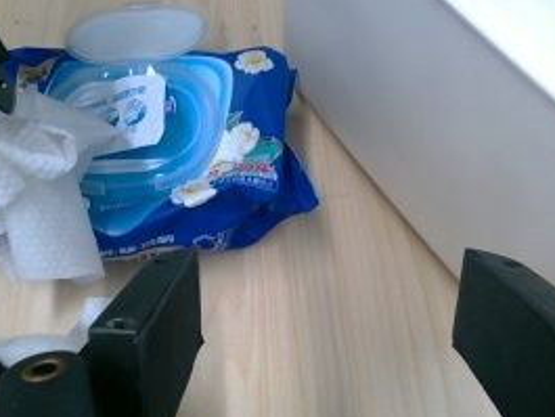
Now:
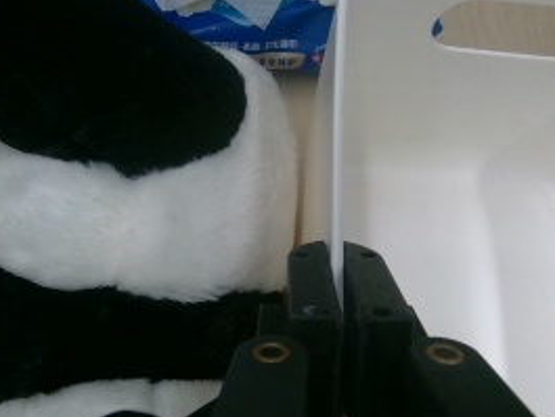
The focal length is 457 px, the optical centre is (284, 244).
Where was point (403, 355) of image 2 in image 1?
on the gripper
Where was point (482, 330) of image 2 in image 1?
out of view
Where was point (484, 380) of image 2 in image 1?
on the gripper
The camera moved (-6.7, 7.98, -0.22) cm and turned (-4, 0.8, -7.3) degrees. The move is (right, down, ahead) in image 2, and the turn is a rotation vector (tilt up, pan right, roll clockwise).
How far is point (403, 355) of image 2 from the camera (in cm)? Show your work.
In image 1: it moves with the camera, so can't triangulate
Depth by eye ≈ 7.5 cm
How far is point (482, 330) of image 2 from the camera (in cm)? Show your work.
In image 1: out of view, so can't triangulate
Depth by eye ≈ 22.5 cm
